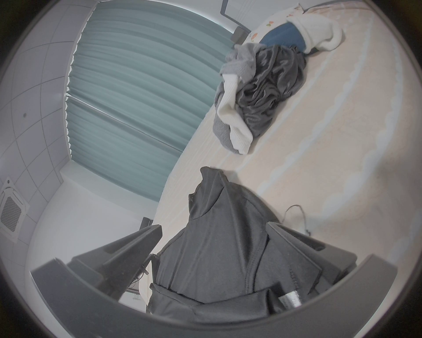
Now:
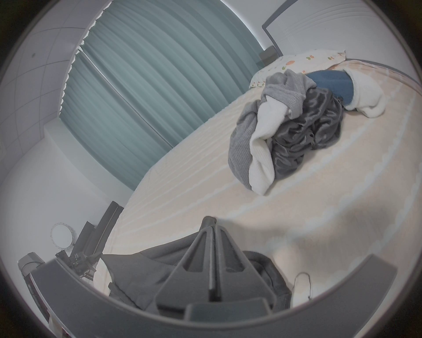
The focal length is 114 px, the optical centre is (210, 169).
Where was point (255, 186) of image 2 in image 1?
[239, 148]
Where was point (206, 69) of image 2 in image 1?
[188, 71]
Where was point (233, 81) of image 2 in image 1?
[217, 72]
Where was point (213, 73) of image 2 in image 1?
[196, 72]
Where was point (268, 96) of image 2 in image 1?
[223, 74]
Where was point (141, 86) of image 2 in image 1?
[137, 107]
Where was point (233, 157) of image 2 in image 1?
[216, 131]
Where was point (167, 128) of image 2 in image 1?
[172, 136]
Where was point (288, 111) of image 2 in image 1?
[239, 78]
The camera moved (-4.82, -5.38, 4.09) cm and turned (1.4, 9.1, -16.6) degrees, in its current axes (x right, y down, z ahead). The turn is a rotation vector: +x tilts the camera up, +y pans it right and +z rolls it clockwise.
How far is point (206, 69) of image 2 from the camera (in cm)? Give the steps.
Same point in image 1: (188, 71)
Lens distortion: too large to triangulate
Depth ≈ 105.1 cm
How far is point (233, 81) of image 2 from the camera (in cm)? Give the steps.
Same point in image 1: (217, 72)
Lens distortion: too large to triangulate
Depth ≈ 110.9 cm
